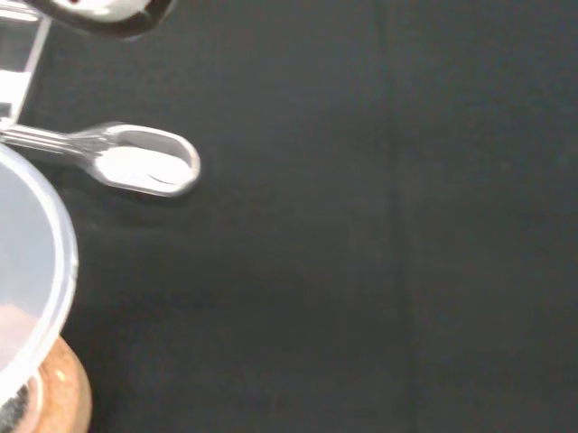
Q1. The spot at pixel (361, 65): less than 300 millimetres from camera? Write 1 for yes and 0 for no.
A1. 0

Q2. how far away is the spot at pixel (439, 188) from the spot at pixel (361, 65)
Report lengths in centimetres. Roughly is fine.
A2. 10 centimetres

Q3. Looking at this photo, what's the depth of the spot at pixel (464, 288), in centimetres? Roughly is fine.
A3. 32 centimetres

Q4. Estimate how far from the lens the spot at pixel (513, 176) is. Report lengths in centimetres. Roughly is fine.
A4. 36 centimetres

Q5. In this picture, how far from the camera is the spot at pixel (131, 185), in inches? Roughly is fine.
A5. 12 inches

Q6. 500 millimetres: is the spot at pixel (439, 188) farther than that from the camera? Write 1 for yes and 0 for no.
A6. 0

